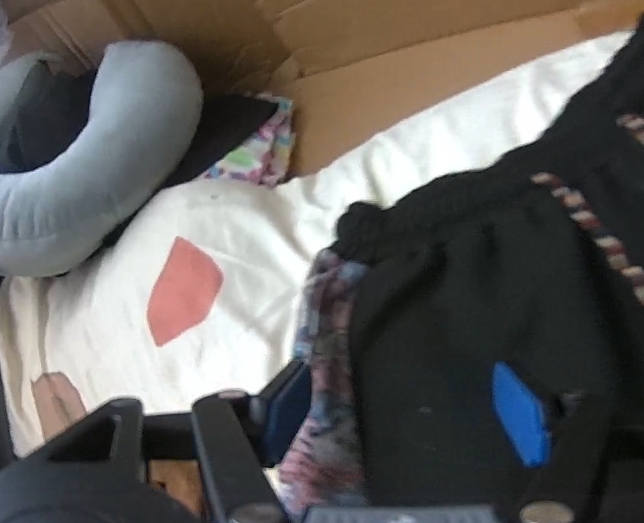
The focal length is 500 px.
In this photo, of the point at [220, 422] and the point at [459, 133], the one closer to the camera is the point at [220, 422].
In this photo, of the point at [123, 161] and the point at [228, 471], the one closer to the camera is the point at [228, 471].
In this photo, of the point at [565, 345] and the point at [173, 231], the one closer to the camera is the point at [565, 345].
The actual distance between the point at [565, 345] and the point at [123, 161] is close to 12.6in.
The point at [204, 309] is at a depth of 12.6in.
